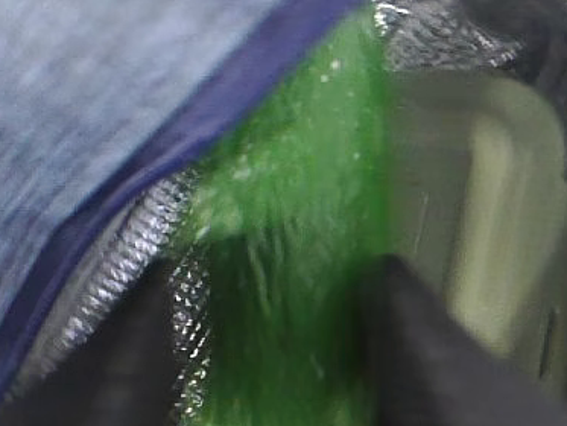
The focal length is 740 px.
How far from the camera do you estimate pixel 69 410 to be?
0.078 m

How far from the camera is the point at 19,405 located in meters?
0.079

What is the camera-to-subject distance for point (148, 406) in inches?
3.93

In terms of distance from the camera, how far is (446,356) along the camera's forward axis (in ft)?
0.293

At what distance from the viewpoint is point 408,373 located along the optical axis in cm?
9.5

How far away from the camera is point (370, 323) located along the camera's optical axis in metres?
0.116

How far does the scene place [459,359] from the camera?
0.088m

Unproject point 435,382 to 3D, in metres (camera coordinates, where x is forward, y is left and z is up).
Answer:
(0.085, -0.017, -0.019)

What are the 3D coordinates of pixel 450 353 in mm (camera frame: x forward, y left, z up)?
(90, -20, -16)

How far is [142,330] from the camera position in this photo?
9.6 cm

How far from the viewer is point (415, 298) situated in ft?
0.336
